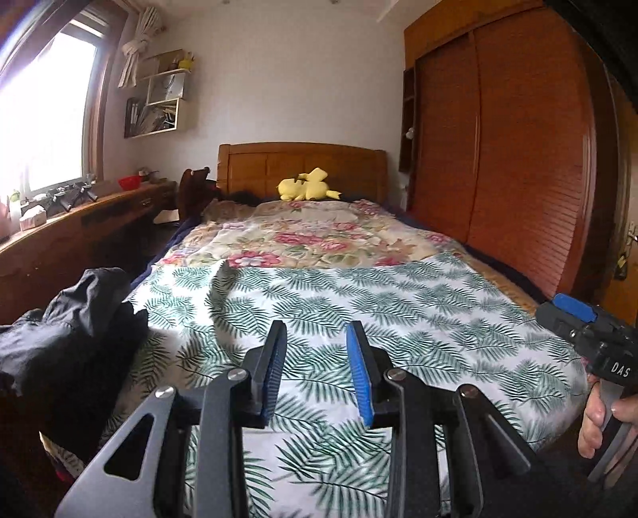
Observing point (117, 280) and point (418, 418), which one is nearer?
point (418, 418)

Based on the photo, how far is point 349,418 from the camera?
315 millimetres

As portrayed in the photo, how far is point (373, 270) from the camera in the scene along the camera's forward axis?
858 mm

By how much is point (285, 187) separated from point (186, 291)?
131.5 cm

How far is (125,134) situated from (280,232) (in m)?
1.706

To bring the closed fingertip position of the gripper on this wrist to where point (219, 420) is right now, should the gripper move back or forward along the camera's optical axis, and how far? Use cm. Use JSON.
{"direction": "back", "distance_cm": 7.2}

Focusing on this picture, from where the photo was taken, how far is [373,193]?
204.6 centimetres

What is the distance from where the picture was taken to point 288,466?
0.234 meters

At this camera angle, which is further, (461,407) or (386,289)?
(386,289)

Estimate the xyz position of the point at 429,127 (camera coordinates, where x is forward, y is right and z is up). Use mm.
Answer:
(1439, 816, 995)

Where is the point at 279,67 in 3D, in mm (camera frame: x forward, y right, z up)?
(1599, -325, 1715)

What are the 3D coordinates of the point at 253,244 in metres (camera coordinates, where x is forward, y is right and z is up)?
(1.059, -0.282, 0.089)

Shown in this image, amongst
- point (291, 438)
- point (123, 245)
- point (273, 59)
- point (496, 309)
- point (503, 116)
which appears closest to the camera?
point (291, 438)

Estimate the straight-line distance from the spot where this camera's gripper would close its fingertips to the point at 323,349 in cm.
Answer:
38.0

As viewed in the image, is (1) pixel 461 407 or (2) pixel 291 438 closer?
(1) pixel 461 407

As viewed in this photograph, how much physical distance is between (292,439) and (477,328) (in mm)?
530

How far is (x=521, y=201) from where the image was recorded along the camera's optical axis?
2.528 ft

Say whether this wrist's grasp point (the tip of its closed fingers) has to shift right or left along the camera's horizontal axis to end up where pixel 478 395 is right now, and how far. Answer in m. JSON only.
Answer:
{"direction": "right", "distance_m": 0.059}

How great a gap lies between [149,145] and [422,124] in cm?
233.9

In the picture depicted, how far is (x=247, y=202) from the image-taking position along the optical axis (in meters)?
1.723

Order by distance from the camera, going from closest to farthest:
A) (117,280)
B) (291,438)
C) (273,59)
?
(291,438) < (117,280) < (273,59)

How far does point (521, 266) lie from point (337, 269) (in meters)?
0.822

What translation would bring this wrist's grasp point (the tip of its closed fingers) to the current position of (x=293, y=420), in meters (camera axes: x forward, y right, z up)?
(0.178, -0.034, -0.195)

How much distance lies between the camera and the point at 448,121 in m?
1.207

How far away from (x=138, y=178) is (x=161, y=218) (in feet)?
1.472

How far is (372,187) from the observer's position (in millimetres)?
2033

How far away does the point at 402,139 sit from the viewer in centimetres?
197.3
